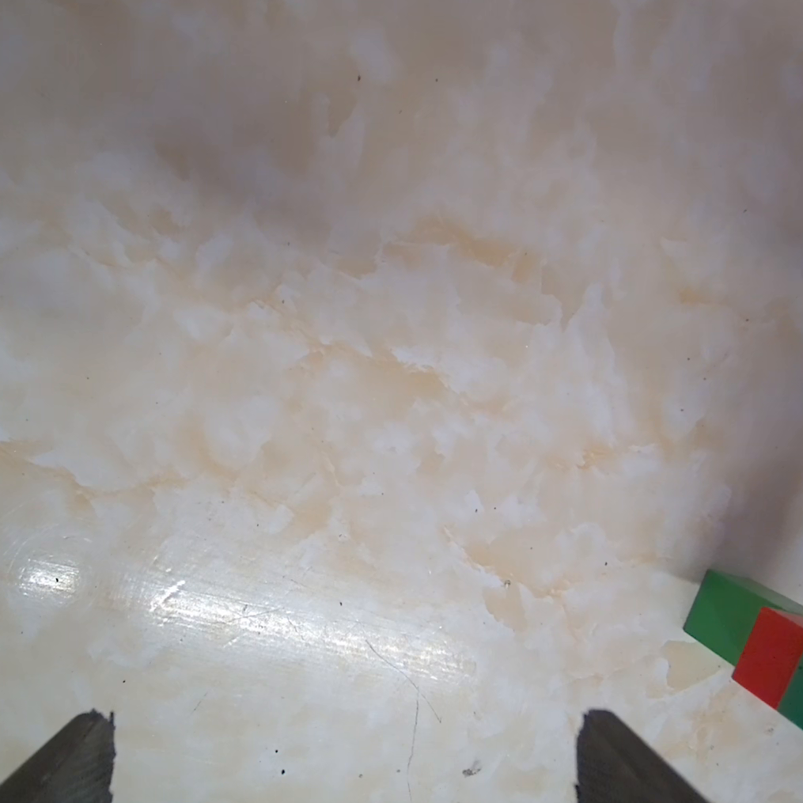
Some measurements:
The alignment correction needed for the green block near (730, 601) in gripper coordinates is 18 cm right and 8 cm down.
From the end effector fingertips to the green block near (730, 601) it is 23 cm.
